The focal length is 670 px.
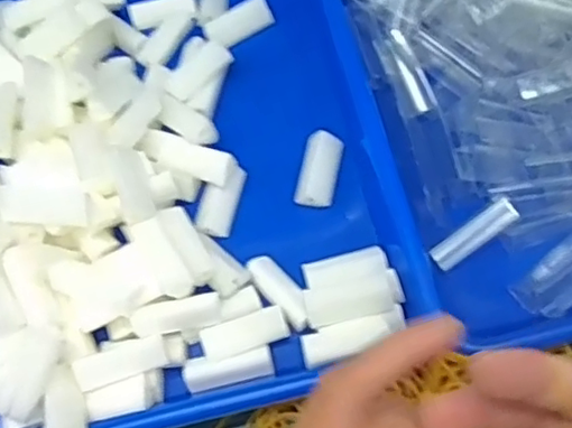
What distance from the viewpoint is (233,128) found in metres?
0.434

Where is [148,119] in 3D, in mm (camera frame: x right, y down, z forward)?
(-86, -59, 422)

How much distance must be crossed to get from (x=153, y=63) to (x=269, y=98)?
8.2 centimetres

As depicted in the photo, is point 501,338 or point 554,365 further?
point 501,338

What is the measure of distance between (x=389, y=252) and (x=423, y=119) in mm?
97

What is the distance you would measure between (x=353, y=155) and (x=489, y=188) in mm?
84

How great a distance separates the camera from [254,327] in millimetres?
360

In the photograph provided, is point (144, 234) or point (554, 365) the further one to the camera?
point (144, 234)

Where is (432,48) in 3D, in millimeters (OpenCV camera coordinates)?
(92, -103, 415)

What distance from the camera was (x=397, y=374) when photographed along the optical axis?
0.204 metres

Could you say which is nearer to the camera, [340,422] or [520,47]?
[340,422]

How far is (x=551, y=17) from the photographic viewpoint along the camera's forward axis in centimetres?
37.2

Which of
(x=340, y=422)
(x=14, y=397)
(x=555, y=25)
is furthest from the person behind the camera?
(x=555, y=25)

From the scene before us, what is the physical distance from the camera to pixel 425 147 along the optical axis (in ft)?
1.372

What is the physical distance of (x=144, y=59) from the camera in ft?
1.481

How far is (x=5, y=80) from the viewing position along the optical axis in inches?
16.15

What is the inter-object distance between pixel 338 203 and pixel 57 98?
7.05 inches

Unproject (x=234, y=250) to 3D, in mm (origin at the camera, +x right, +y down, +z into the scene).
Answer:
(-30, 21, 391)

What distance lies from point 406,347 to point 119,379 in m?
0.191

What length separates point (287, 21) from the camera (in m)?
0.463

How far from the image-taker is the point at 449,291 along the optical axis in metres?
0.382

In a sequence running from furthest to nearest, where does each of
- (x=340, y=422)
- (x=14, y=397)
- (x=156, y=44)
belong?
(x=156, y=44) > (x=14, y=397) > (x=340, y=422)

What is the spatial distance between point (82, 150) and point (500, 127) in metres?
0.246
